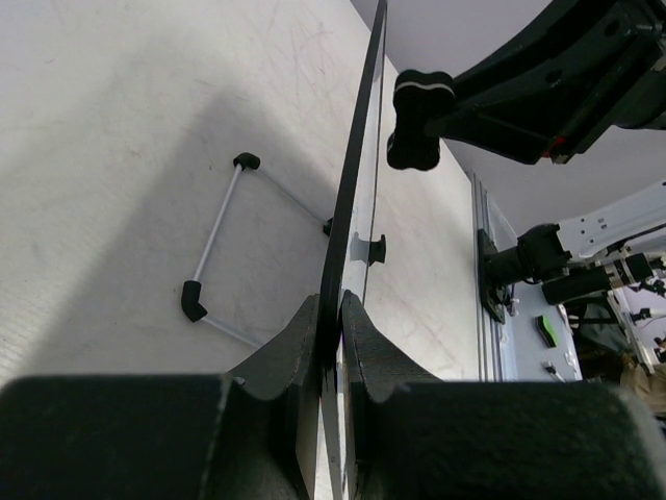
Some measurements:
[request] What distance separates the point at (281, 402) from the camera (inches)?
[reply] 1.7
[request] How far from the camera would you say the point at (141, 110) is (inches)?
[reply] 11.0
[request] How far from the camera would you say the point at (322, 209) is (inches)?
[reply] 16.0
[request] What's the distance from my viewpoint to the point at (124, 199) (inches)?
[reply] 9.7
